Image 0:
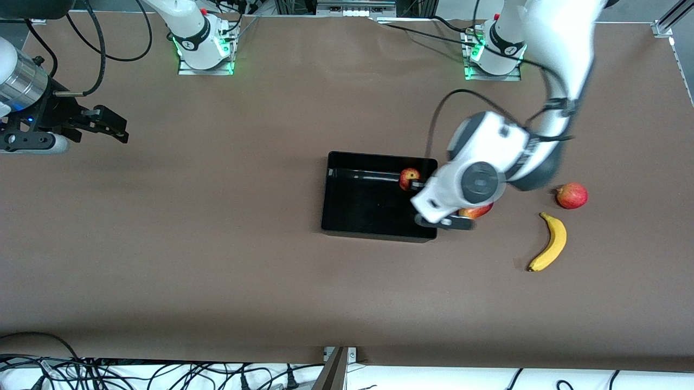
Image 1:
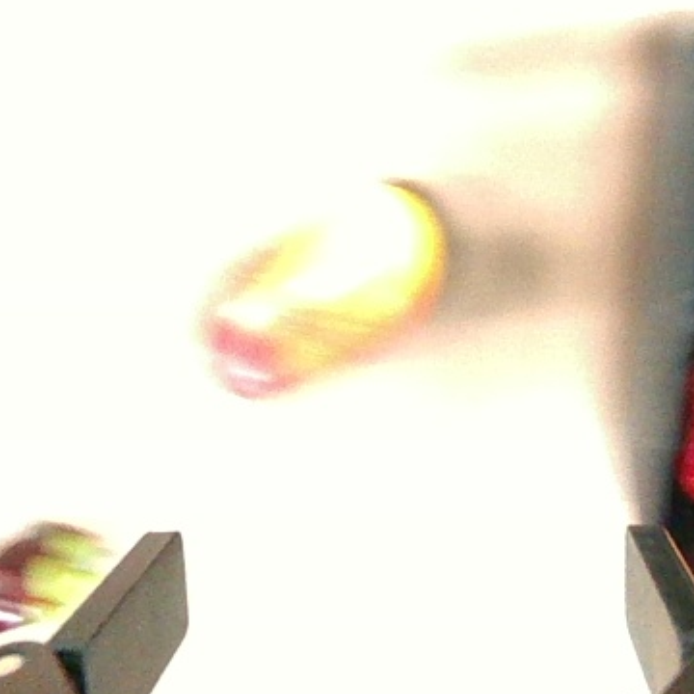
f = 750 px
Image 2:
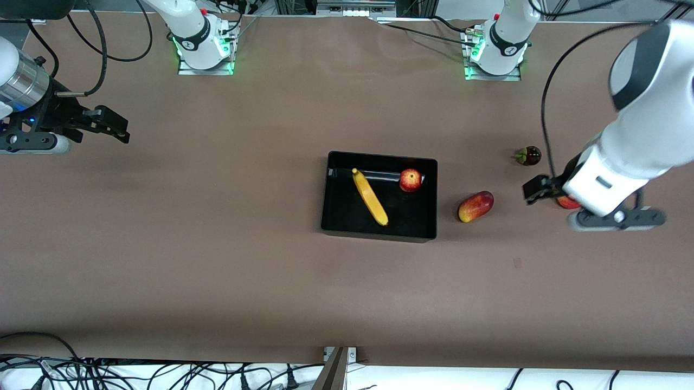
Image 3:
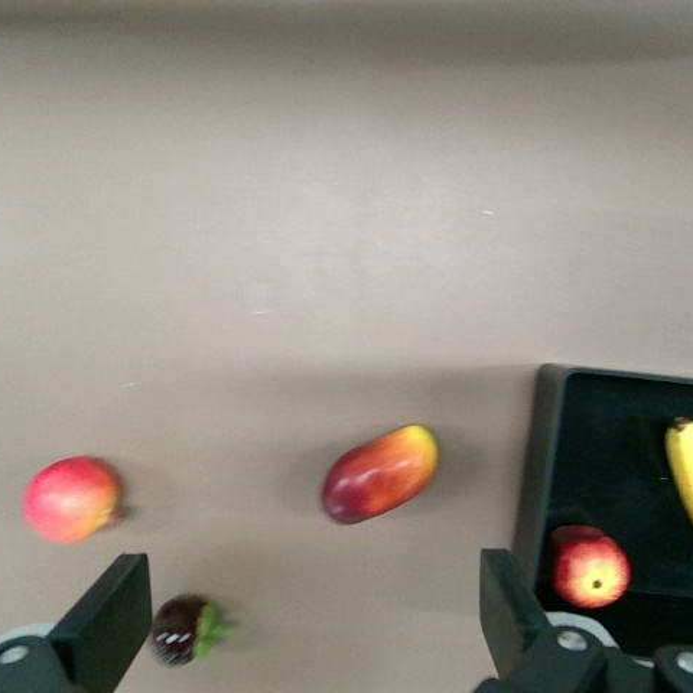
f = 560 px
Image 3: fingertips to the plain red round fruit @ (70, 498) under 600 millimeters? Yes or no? yes
